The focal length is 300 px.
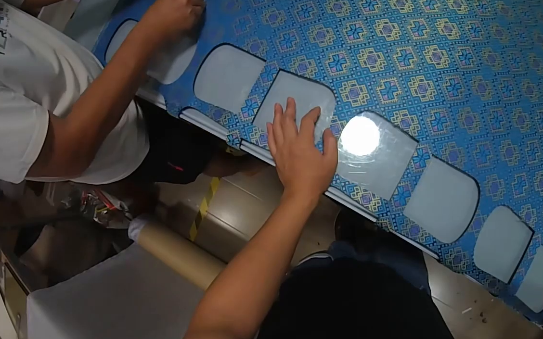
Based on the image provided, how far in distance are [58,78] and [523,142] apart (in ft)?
2.846

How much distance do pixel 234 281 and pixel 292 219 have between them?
0.131 metres

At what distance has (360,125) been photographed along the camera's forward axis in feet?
5.392

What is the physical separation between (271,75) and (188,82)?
0.565 feet

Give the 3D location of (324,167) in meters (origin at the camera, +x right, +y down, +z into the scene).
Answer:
(0.083, -0.004, 0.457)

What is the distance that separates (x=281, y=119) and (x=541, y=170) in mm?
519

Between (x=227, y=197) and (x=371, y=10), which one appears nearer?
(x=371, y=10)

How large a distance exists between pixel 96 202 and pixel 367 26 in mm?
1523

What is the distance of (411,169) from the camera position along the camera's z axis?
46.4 centimetres

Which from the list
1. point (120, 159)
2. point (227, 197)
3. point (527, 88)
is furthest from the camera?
point (227, 197)

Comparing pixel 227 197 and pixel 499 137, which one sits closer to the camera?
pixel 499 137

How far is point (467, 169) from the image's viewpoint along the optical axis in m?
0.440

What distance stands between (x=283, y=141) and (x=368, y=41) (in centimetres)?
24.7

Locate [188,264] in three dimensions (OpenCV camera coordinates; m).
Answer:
(-0.412, 0.464, 1.368)

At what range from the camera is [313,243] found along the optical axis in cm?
141.6

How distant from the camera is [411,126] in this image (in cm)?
46.9

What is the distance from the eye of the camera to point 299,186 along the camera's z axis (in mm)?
459

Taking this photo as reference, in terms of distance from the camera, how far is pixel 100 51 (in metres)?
0.632

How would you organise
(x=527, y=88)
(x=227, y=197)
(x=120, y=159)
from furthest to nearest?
(x=227, y=197) → (x=120, y=159) → (x=527, y=88)

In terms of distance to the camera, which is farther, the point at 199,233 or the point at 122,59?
the point at 199,233

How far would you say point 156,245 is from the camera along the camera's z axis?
140.8 cm

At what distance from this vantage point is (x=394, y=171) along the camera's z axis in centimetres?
47.6

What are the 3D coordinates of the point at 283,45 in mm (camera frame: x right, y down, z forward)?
(22, -234, 523)
